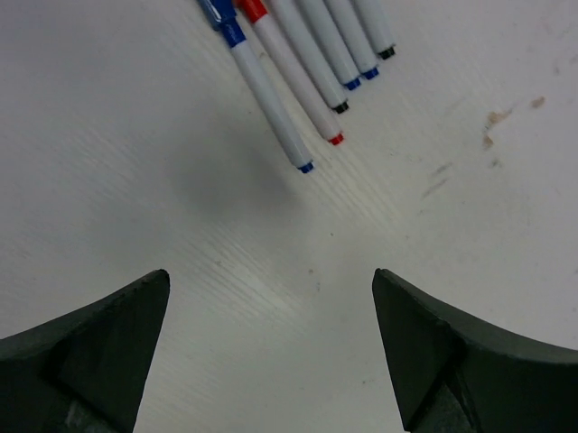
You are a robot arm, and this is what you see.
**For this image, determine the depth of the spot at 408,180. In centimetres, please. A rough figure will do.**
Maybe 21 cm.

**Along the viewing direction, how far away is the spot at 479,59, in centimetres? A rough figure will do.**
Roughly 20 cm.

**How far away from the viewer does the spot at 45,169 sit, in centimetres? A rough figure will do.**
17 cm from the camera.

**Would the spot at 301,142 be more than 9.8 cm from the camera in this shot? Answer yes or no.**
yes

